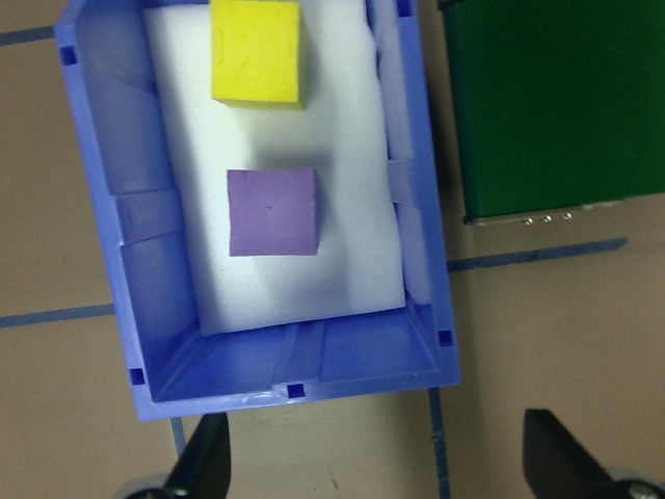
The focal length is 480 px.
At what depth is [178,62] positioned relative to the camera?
375 millimetres

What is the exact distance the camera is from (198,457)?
116 millimetres

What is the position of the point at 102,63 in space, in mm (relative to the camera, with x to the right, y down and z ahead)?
(-147, -117, 301)

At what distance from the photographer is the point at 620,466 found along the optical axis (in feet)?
1.50

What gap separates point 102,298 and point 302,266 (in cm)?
19.4

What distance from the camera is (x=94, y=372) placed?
45.0 cm

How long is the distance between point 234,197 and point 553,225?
27.8 centimetres

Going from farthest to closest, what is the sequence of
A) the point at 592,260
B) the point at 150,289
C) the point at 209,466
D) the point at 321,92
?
the point at 592,260, the point at 321,92, the point at 150,289, the point at 209,466

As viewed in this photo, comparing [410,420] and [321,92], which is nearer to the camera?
[321,92]

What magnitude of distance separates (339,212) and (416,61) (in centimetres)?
14.8

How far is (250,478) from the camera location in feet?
1.52

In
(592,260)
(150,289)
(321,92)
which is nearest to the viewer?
(150,289)

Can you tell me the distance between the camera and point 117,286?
0.29 m

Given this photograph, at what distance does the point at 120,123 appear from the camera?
315 mm

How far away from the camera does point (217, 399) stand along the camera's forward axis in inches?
11.93

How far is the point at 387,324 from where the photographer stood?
1.278 feet

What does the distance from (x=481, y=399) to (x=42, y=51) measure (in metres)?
0.49

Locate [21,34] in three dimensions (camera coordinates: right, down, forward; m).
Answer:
(-0.267, -0.182, 0.404)

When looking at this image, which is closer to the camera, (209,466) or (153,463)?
(209,466)

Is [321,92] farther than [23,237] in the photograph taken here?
No

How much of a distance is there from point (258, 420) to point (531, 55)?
0.38 meters

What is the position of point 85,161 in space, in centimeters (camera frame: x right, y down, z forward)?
(-15.0, -5.3, 28.6)

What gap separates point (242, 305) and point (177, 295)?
0.06m
